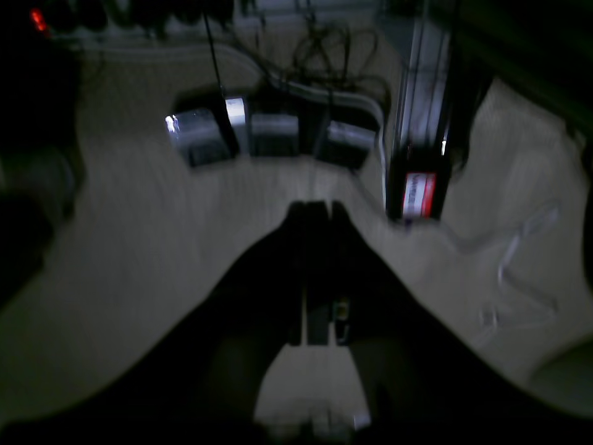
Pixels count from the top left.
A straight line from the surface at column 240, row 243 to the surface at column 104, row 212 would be 294 millimeters long.
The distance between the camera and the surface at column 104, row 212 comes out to 737 millimeters.
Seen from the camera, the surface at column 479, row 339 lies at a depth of 938 millimeters.
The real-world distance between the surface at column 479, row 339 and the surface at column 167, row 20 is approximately 1041 millimeters.
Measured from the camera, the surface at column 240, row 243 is 781 millimeters away.
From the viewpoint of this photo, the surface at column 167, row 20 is 438 millimeters away.
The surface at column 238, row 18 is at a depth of 448 millimeters.
